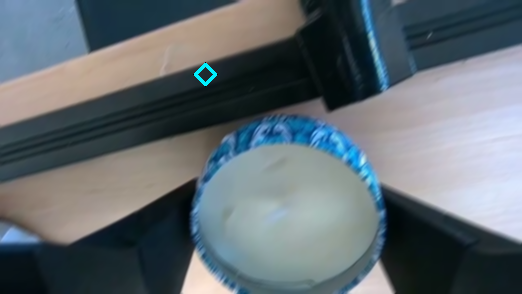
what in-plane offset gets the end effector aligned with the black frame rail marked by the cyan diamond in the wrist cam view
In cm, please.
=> left: 2.7, then up: 4.8
